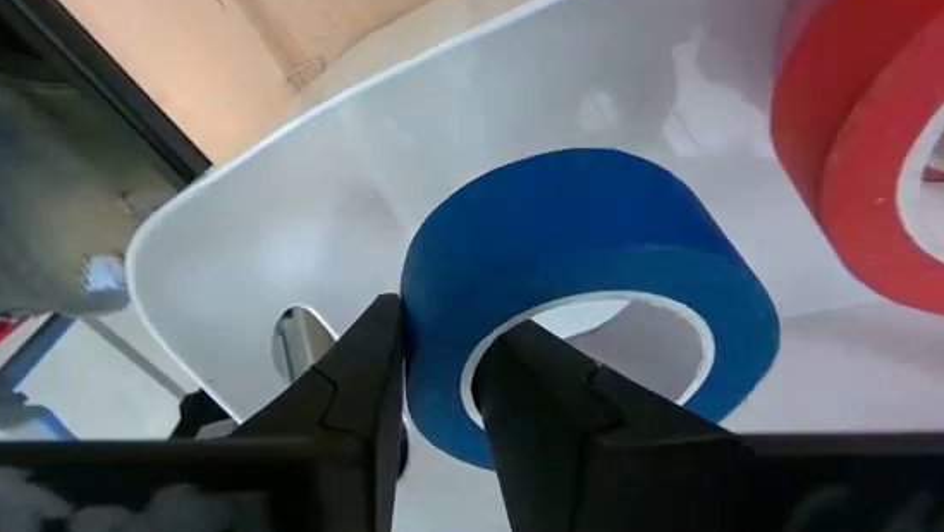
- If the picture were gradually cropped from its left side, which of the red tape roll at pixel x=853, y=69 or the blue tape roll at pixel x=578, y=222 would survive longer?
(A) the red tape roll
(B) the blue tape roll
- (A)
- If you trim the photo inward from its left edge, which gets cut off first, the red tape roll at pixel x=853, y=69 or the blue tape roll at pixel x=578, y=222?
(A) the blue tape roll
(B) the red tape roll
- (A)
